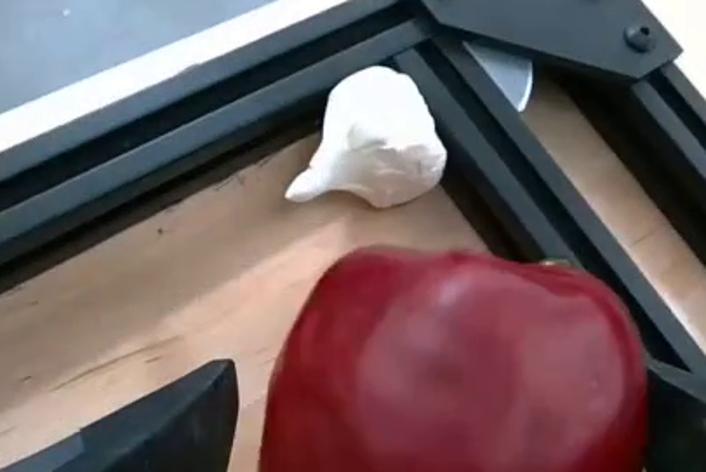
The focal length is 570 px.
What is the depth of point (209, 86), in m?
0.134
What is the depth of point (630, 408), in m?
0.090
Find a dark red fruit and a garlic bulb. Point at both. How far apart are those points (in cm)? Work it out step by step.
Dark red fruit: at (451, 443), depth ≈ 8.3 cm
Garlic bulb: at (371, 138), depth ≈ 13.5 cm
Offset across the image ≈ 6.0 cm
Depth offset = 13.5 - 8.3 = 5.2 cm
Straight-line distance = √(offset across the image² + depth offset²) = √(6.0² + 5.2²) = 7.9 cm
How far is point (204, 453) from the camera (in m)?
0.089
